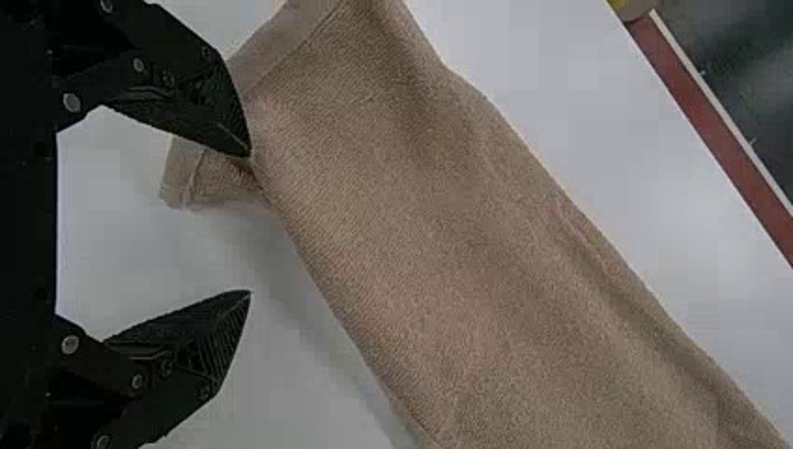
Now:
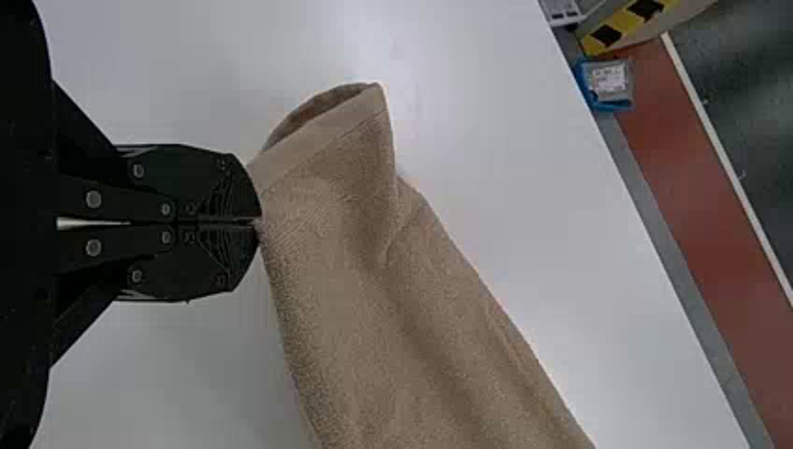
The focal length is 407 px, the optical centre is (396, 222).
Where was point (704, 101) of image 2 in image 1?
[701, 72]
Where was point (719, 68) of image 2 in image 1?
[713, 42]
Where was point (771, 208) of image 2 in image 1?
[790, 174]
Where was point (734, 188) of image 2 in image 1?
[748, 155]
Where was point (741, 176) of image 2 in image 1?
[752, 142]
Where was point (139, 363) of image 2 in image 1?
[177, 250]
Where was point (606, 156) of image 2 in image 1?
[645, 64]
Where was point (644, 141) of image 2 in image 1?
hidden
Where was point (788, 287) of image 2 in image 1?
out of view
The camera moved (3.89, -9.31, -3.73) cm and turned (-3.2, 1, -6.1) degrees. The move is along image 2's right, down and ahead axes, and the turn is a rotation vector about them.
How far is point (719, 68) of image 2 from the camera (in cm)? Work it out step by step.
Same point in image 1: (713, 42)
Lens distortion: small
Without the rotation = (713, 42) rotated by (3.2, -1, 6.1) degrees = (728, 52)
Disparity in y = 52 − 68 = -16 px
Pixels from centre = 52 − 222 = -170 px
Depth = (focal length × move down − pixels from centre × move ahead) ÷ disparity = (407 × (-9.31) − (-170) × (-3.73)) ÷ (-16) = (-3789.17 − 634.1) ÷ (-16) = -4423.27 ÷ (-16) = 276.5 cm
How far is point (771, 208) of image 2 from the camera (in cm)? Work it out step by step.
Same point in image 1: (790, 174)
Lens distortion: small
Without the rotation = (790, 174) rotated by (3.2, -1, 6.1) degrees = (782, 193)
Disparity in y = 193 − 208 = -15 px
Pixels from centre = 193 − 222 = -29 px
Depth = (focal length × move down − pixels from centre × move ahead) ÷ disparity = (407 × (-9.31) − (-29) × (-3.73)) ÷ (-15) = (-3789.17 − 108.17) ÷ (-15) = -3897.34 ÷ (-15) = 259.8 cm
